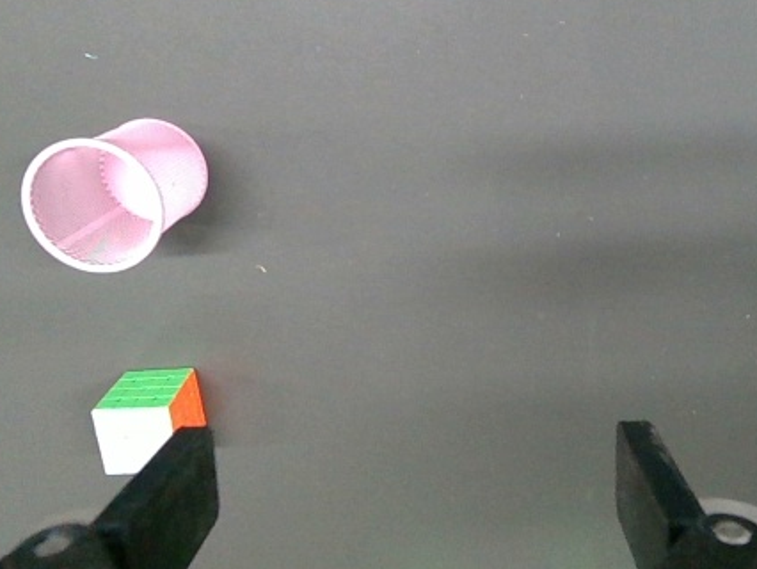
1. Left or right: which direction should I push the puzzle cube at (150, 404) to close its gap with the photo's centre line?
right
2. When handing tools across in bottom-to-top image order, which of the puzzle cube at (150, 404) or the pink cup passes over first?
the puzzle cube
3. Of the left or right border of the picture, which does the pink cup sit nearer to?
left
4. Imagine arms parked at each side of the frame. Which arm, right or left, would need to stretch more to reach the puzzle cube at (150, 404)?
right
